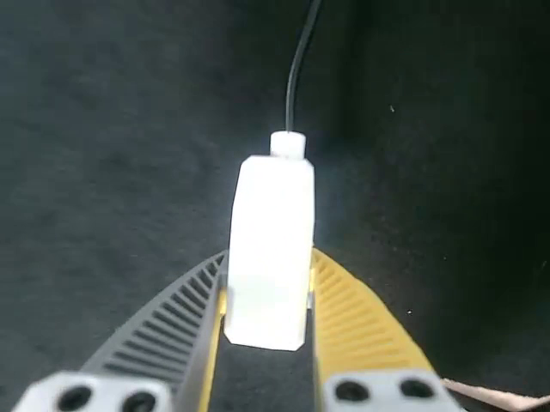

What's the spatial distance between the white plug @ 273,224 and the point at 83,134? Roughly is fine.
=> 8 centimetres
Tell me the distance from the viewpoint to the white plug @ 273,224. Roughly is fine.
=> 11 centimetres
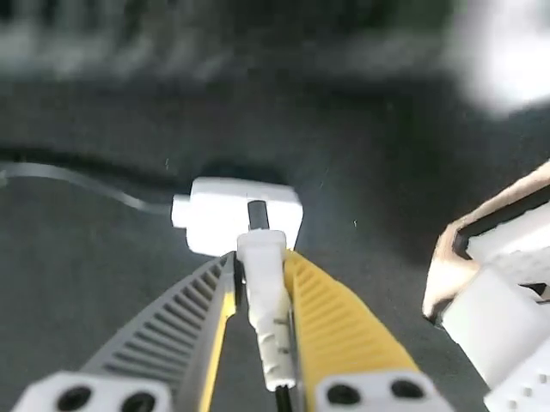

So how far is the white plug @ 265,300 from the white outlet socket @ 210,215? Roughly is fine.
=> 7 centimetres
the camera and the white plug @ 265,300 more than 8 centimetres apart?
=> yes
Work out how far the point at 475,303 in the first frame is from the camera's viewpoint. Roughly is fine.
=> 18 centimetres
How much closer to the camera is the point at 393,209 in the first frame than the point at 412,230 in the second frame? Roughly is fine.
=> 6 centimetres
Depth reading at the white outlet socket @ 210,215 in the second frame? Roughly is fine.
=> 18 centimetres
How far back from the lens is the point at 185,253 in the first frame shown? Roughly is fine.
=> 17 centimetres
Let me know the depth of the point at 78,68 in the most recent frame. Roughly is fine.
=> 16 centimetres
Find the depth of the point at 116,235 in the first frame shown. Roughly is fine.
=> 16 centimetres
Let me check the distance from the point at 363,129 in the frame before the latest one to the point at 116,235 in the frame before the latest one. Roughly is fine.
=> 11 centimetres
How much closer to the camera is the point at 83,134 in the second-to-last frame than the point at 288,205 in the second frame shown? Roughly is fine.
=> 3 centimetres
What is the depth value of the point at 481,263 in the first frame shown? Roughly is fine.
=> 17 centimetres
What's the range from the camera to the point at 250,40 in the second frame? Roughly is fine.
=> 16 centimetres
